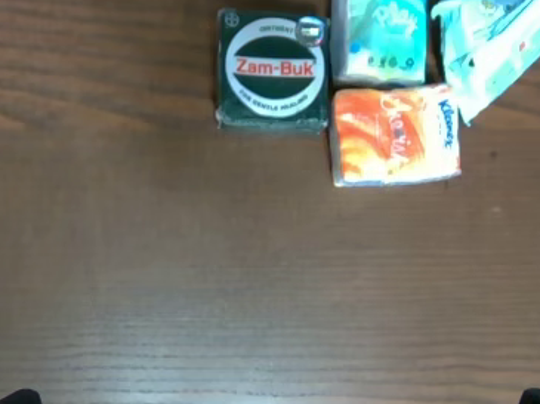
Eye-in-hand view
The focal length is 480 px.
1. how wide the green Zam-Buk tin is? Say it as you would aloud.
six centimetres
